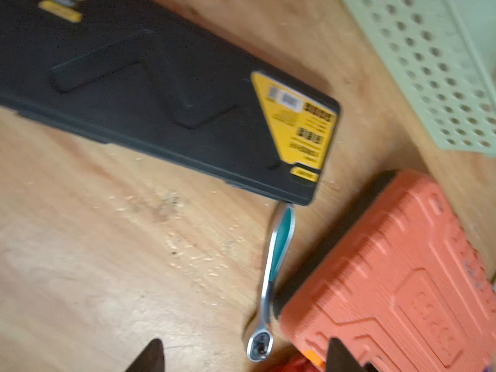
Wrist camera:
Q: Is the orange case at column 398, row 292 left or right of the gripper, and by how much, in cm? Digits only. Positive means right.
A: 14.2
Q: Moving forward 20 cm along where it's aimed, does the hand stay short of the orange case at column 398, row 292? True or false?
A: False.
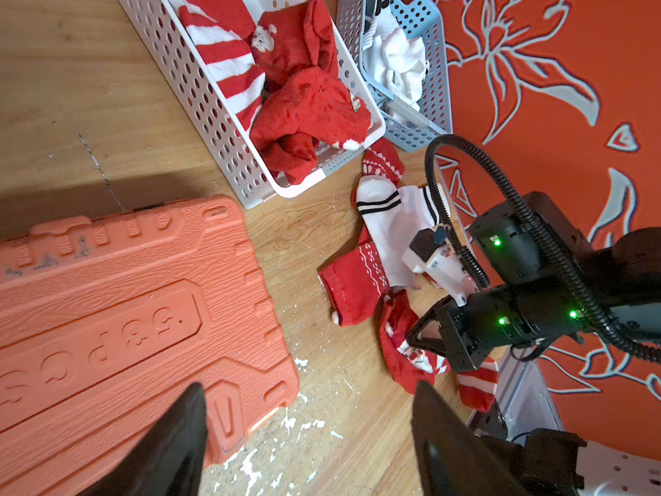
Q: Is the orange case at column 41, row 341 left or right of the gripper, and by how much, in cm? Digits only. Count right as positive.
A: -16.1
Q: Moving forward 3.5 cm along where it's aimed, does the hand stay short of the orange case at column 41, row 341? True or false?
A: True.
